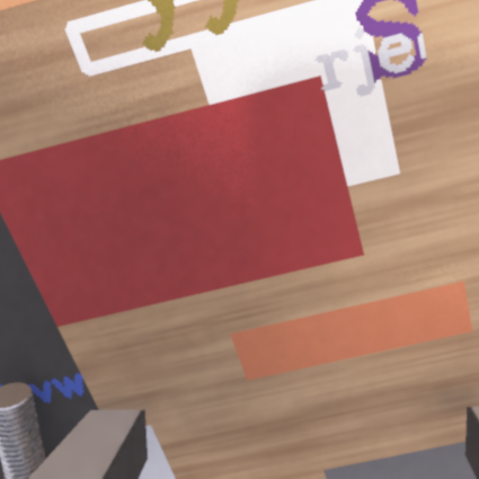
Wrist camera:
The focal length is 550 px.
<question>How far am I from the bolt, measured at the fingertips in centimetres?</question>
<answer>approximately 5.6 cm</answer>
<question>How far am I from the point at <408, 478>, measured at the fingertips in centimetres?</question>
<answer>approximately 3.6 cm</answer>
